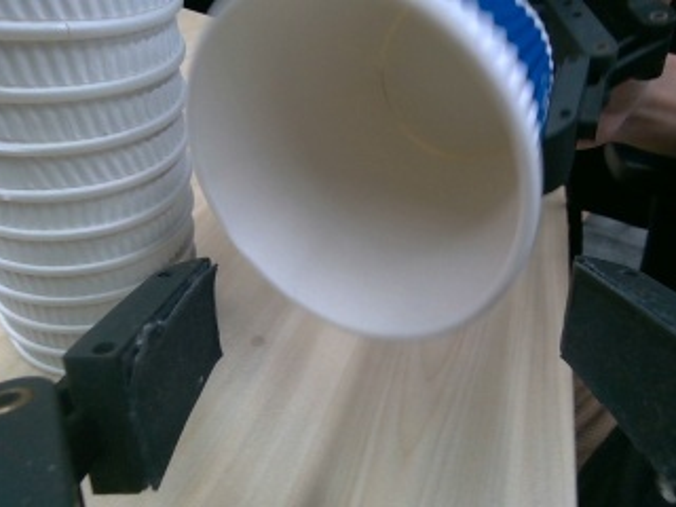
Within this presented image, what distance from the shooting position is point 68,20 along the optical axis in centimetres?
10.7

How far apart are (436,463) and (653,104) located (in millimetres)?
240

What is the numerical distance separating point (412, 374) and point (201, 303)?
152mm

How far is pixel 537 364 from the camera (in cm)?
23.8

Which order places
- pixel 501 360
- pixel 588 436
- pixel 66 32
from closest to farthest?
pixel 66 32 → pixel 501 360 → pixel 588 436

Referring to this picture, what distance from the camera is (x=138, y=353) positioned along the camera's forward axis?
6.9 cm

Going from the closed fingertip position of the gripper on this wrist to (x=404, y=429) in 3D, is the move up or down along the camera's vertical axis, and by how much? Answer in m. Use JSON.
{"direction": "down", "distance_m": 0.069}

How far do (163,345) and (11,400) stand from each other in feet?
0.07

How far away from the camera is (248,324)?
22.5 centimetres

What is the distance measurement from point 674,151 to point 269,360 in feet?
0.93

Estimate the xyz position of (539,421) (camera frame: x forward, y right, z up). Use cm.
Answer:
(21.3, 9.5, -7.9)

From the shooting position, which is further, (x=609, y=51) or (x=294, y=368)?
(x=294, y=368)

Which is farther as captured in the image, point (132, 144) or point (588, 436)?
point (588, 436)

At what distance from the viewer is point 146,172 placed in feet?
0.48

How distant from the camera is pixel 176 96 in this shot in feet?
0.48

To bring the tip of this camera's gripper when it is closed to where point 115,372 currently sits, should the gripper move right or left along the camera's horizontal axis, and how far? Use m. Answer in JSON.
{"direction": "left", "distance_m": 0.043}

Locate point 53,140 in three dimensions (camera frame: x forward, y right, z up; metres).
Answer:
(0.122, -0.075, 0.030)

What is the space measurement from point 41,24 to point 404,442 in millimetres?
186

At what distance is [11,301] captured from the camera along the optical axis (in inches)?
6.40

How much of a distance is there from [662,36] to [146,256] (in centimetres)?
18.6

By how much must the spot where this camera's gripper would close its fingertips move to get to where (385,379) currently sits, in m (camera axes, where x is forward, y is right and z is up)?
(0.102, 0.011, -0.052)

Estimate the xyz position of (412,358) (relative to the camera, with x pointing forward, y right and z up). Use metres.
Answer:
(0.228, 0.037, -0.052)

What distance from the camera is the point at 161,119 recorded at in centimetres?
14.2

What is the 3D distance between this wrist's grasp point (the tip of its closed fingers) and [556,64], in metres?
0.09

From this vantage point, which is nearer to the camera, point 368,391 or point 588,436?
point 368,391

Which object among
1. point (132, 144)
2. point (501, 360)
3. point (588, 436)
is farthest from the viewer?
point (588, 436)

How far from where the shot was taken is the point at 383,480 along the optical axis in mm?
180
